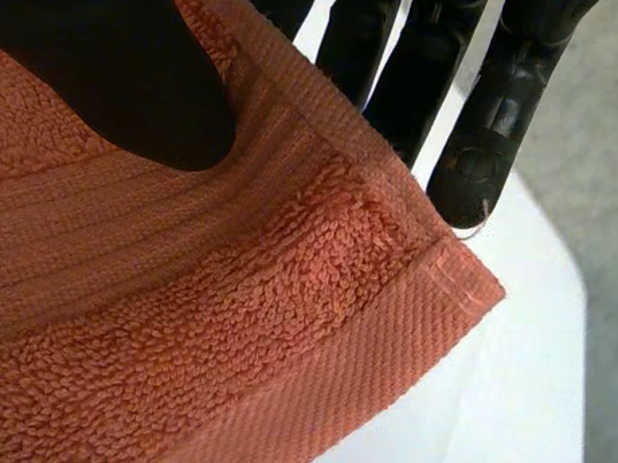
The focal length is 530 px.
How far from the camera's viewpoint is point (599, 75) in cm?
50.5

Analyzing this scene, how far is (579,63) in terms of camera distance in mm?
508

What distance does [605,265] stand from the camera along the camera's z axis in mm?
575

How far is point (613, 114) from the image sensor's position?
514mm

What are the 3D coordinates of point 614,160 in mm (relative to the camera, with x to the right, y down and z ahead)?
(305, -71, 529)

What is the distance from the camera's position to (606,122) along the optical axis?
519mm

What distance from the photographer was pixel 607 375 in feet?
2.057

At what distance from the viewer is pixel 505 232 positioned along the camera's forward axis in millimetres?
483

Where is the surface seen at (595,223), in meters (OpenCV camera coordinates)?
(0.302, -0.009, 0.562)

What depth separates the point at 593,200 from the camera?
55.3cm

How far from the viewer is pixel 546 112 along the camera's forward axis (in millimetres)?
538

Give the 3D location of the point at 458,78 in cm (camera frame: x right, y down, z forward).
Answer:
(15.9, -16.3, 56.1)
